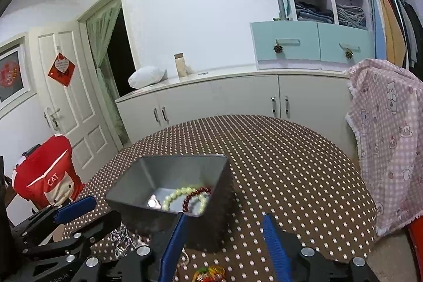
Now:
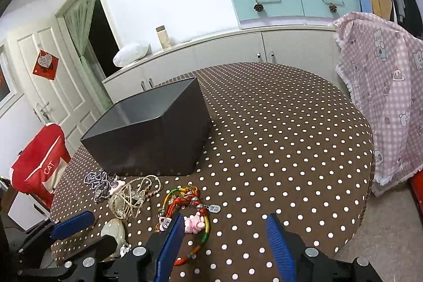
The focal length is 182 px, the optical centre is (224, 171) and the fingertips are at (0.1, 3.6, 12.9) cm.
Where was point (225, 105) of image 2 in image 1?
[245, 172]
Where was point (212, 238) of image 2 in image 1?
out of view
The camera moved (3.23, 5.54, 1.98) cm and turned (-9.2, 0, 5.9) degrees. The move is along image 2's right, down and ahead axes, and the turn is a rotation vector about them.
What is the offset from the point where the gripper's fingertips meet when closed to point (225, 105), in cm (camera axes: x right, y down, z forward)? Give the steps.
In image 1: (245, 172)
Lens distortion: too large to triangulate
Estimated depth ≈ 25.9 cm
Right of the camera ≈ 0.2 cm
Down from the camera ≈ -9.9 cm
From the fingertips = (right, down, depth) - fingertips = (0.2, -9.9, 25.9) - (0.1, 3.6, 12.9) = (0.1, -13.5, 13.0) cm
Between the fingers? no
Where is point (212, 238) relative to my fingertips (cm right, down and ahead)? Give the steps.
In image 1: out of view, so can't triangulate
Estimated depth ≈ 12.7 cm
Right of the camera = (x - centre x) · depth / focal length = (212 - 224) · 12.7 / 182 = -0.8 cm
Down from the camera = (y - centre y) · depth / focal length = (238 - 171) · 12.7 / 182 = 4.7 cm
From the fingertips = (right, down, depth) - fingertips = (-0.8, 4.7, 12.7) - (0.1, 3.6, 12.9) = (-0.9, 1.1, -0.2) cm
Between the fingers? maybe
